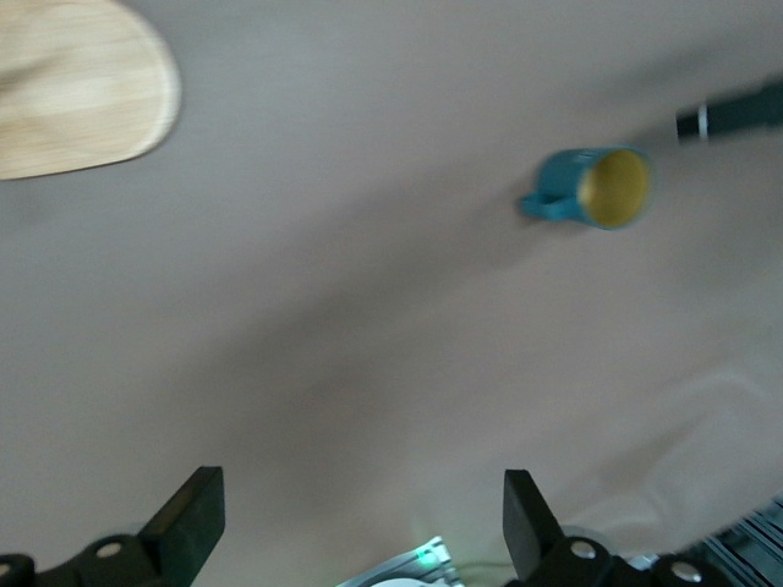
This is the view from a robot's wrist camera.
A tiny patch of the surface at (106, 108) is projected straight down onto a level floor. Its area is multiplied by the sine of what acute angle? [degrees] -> 89
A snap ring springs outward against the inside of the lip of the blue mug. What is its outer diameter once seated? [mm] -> 71
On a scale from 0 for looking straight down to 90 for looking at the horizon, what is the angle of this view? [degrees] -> 20
